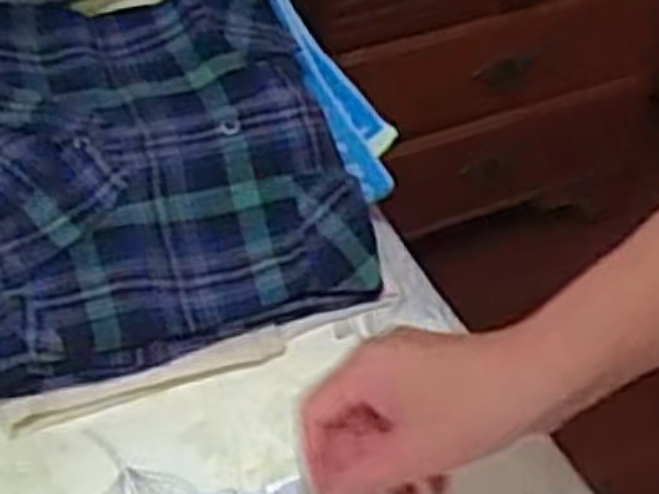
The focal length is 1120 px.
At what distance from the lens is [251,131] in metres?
0.74

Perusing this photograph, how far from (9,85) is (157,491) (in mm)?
305

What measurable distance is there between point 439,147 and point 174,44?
616 mm

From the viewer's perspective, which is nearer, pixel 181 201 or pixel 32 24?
pixel 181 201

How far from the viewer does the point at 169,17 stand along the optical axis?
2.662ft

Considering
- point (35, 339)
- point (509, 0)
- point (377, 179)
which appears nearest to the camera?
point (35, 339)

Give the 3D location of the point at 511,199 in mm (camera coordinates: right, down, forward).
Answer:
(248, -65, 1522)

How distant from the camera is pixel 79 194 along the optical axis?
698 mm

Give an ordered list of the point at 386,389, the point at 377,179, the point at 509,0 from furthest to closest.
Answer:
the point at 509,0
the point at 377,179
the point at 386,389

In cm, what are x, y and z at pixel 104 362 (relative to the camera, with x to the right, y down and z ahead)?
(-12.8, 6.6, 64.8)

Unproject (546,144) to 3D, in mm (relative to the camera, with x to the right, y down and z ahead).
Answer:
(284, -134, 1453)

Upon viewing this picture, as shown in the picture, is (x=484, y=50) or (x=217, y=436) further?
(x=484, y=50)

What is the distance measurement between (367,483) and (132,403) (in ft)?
0.65

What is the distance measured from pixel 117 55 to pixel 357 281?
9.99 inches

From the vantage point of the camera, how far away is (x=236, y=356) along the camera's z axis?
68.7cm

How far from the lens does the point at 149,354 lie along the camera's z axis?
66.0 centimetres

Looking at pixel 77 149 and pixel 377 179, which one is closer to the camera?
pixel 77 149

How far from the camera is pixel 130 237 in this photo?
692 mm

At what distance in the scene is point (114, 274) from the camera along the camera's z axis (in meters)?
0.67

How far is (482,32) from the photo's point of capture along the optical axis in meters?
1.28

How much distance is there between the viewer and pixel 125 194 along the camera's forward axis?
70.7cm

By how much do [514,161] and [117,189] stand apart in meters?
0.84

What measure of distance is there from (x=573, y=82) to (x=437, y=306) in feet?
2.37
